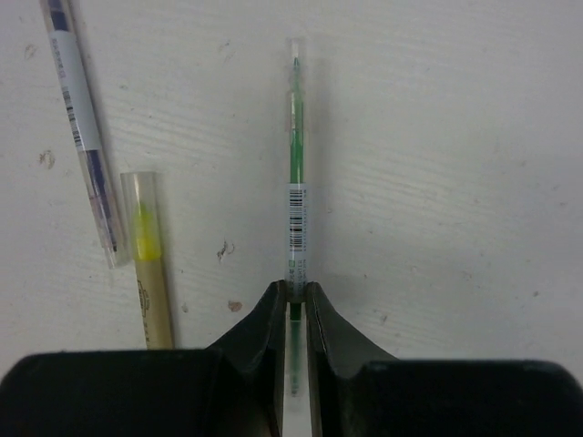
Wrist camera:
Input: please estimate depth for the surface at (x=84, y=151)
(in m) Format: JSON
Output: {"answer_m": 0.156}
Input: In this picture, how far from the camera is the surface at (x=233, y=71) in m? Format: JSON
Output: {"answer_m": 0.154}
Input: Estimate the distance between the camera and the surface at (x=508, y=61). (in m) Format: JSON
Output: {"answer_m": 0.150}
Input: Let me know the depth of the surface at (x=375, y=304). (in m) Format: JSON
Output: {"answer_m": 0.167}
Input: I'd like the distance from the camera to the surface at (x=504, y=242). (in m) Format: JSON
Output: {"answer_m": 0.161}
